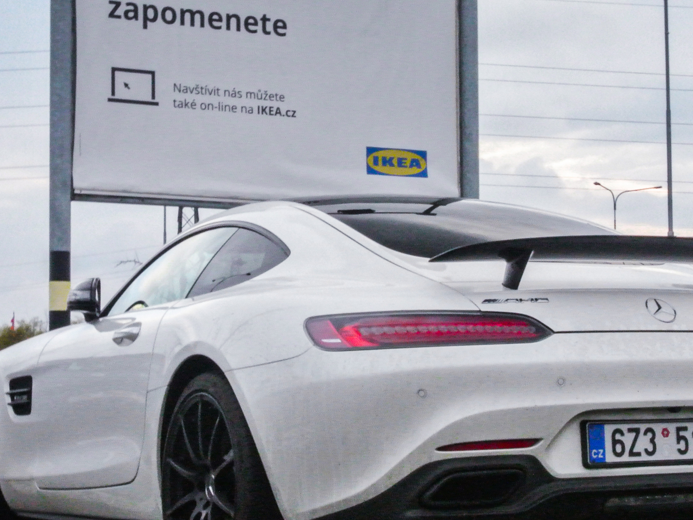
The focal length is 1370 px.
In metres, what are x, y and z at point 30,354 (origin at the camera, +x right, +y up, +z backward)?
(-1.35, -0.41, -5.94)

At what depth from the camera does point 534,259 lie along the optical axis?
13.8 feet

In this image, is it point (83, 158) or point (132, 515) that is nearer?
point (132, 515)

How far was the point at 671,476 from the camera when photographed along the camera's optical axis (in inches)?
154

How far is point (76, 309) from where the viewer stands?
5.51 m

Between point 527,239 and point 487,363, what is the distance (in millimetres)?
419

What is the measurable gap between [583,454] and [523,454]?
0.20 metres

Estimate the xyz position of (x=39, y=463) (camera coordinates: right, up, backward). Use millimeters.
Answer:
(-1247, -827, -5620)

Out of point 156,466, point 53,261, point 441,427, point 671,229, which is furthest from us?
point 671,229

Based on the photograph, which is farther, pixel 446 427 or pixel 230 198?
pixel 230 198

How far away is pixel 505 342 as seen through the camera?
3828 mm

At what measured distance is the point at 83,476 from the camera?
205 inches

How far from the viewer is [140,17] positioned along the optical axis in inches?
577

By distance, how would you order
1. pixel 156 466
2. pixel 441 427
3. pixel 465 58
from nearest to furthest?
pixel 441 427
pixel 156 466
pixel 465 58

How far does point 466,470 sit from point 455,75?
13.1 m

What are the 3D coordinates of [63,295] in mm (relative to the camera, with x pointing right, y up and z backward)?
(-2645, -333, -12972)

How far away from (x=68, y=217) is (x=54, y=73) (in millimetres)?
1497

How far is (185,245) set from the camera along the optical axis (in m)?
5.36

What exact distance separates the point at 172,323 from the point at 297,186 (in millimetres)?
10847

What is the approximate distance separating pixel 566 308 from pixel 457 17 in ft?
42.7

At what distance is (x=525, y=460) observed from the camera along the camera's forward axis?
3.77 meters

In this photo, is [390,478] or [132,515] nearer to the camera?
[390,478]

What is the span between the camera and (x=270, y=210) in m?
4.89
